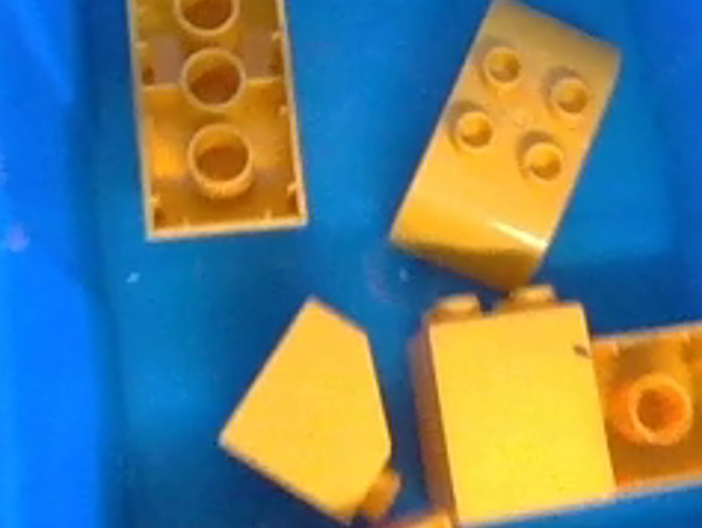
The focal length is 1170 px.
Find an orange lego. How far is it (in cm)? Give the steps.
Pixel: (502, 167)
Endpoints: (455, 269), (564, 25)
Span in pixels = √((564 - 455)² + (269 - 25)²) = 267 px
True span ≈ 6.0 cm
Distance = focal length · true span / span in pixels = 1170 · 6.0 / 267 = 26.3 cm
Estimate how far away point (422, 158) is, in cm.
24.8
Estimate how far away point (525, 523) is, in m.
0.254
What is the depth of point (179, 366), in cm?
24.8
